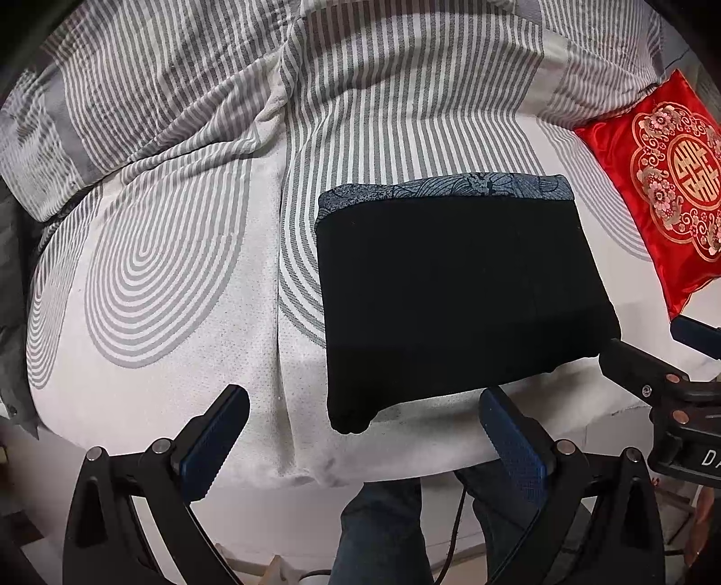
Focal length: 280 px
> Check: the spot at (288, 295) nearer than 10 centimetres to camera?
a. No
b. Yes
a
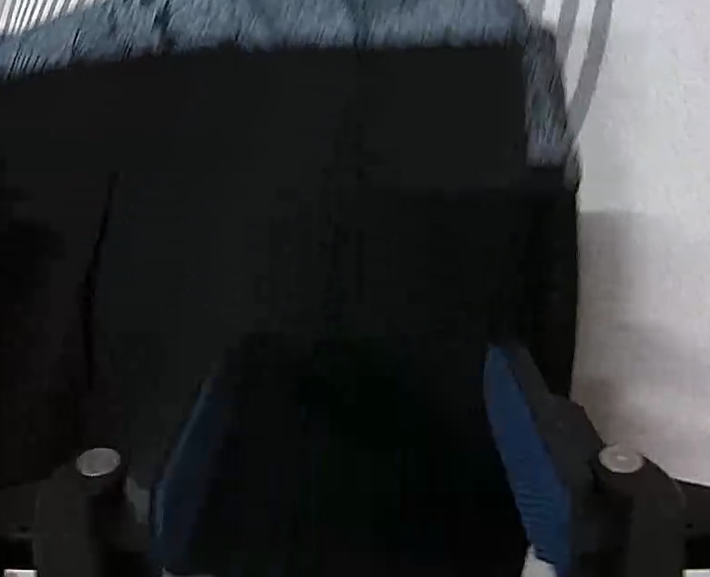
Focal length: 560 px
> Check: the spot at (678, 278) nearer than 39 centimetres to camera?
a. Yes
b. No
a
